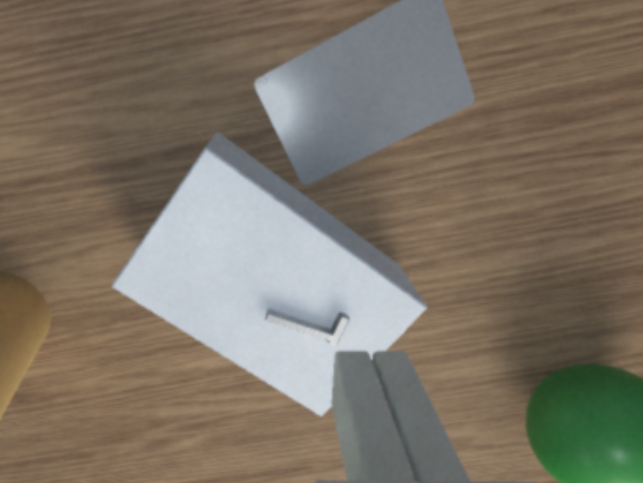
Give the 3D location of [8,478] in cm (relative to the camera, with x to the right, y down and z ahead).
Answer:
(-19.8, 15.0, 27.4)

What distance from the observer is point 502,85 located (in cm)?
22.9

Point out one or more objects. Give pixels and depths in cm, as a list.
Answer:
- box (261,266): 19.4 cm
- hex key (311,328): 20.1 cm
- ball (608,435): 23.1 cm
- card (368,86): 22.1 cm

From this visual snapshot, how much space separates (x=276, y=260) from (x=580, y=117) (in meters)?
0.16

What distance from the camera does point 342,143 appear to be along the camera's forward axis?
0.23m

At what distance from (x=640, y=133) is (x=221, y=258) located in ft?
0.66

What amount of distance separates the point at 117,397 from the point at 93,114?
0.523ft

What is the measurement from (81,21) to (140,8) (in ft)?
0.09

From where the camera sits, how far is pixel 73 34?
198 millimetres

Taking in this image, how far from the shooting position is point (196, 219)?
0.603 ft

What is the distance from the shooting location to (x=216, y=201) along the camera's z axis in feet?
0.60

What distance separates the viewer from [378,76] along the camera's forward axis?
220 mm

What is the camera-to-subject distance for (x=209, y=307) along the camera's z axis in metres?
0.20

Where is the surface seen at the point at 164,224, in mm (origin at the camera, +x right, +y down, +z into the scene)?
(-63, -7, 183)

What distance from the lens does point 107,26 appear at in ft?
0.65
